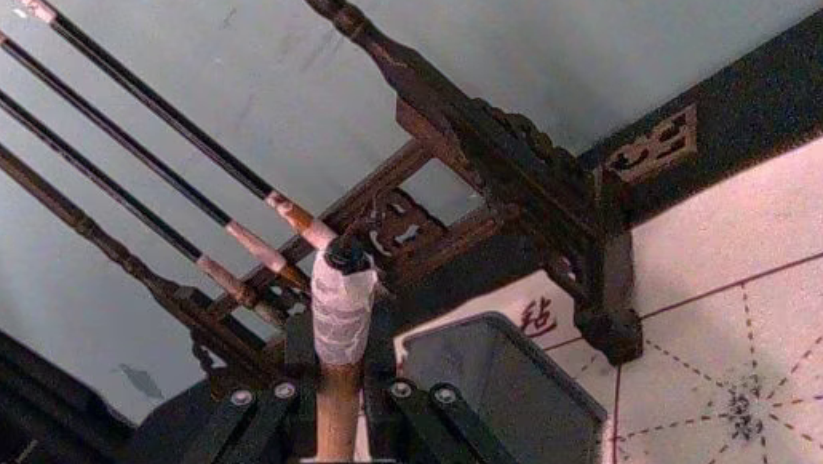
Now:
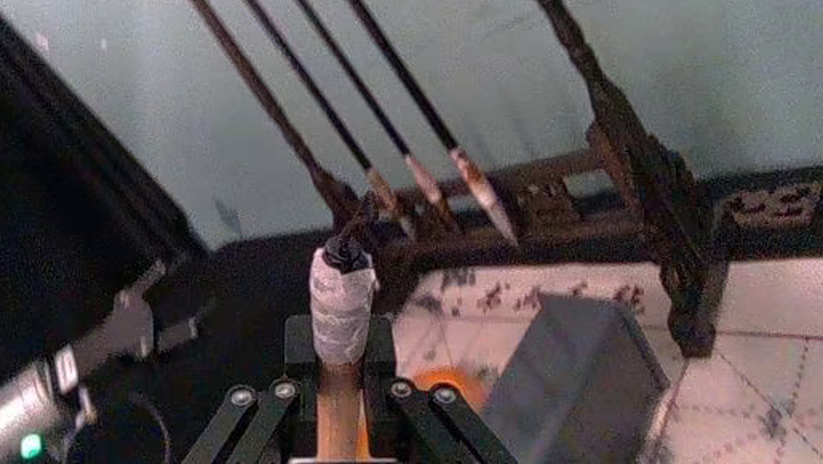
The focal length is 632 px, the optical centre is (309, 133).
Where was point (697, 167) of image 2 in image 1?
[571, 141]
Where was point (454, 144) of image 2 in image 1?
[267, 190]
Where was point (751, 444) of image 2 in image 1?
[726, 459]
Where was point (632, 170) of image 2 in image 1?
[459, 141]
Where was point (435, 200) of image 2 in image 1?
[280, 269]
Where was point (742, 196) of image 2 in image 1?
[622, 151]
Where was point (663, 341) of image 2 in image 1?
[584, 354]
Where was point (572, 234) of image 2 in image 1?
[442, 255]
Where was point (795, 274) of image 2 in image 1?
[700, 212]
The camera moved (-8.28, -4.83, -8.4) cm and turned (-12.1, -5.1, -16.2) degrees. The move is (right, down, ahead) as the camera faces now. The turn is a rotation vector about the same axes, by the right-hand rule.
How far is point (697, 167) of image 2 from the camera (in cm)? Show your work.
Match in image 1: (571, 141)
Lens distortion: small
Without the rotation = (571, 141) rotated by (12.1, 5.1, 16.2) degrees = (647, 91)
Shift in y = 91 - 167 = -76 px
Pixels from centre = 91 - 133 = -42 px
Depth = (focal length · move down - pixels from centre · move ahead) / shift = (632 · (-4.83) - (-42) · (-8.4)) / (-76) = (-3052.56 - 352.8) / (-76) = -3405.36 / (-76) = 44.8 cm
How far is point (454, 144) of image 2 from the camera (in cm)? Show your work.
Match in image 1: (267, 190)
Lens distortion: small
Without the rotation = (267, 190) rotated by (12.1, 5.1, 16.2) degrees = (327, 52)
Shift in x = 327 - 454 = -127 px
Pixels from centre = 327 - 309 = 18 px
Depth = (focal length · move right - pixels from centre · move ahead) / shift = (632 · (-8.28) - 18 · (-8.4)) / (-127) = (-5232.96 - (-151.2)) / (-127) = -5081.76 / (-127) = 40.0 cm
